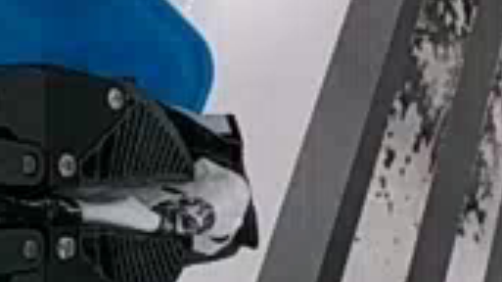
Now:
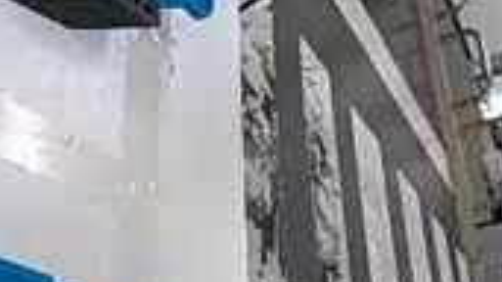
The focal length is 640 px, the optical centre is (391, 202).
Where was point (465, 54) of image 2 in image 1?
out of view
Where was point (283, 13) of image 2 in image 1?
out of view
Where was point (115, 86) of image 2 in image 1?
out of view
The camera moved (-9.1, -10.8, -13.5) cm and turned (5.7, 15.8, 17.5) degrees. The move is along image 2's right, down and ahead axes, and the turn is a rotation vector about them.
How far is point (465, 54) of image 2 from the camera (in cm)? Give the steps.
Match in image 1: out of view, so can't triangulate
Estimated depth ≈ 783.6 cm
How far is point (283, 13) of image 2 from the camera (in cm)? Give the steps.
Match in image 1: out of view, so can't triangulate
Estimated depth ≈ 340.5 cm
